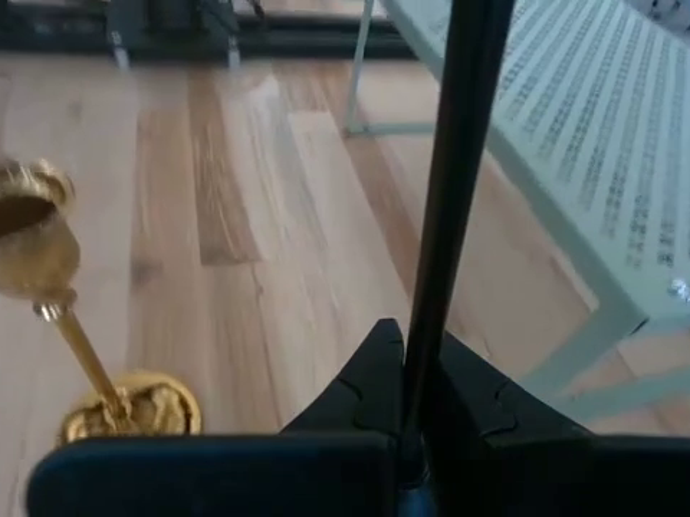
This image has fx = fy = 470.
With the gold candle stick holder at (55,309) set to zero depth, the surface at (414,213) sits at 9.0 inches.
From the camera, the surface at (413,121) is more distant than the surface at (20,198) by 13.4 inches.
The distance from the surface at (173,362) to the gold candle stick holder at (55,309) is 5.0 inches.
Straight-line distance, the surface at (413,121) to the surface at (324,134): 3.8 inches.
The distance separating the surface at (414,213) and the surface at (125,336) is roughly 8.8 inches.
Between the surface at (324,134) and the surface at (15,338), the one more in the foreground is the surface at (15,338).
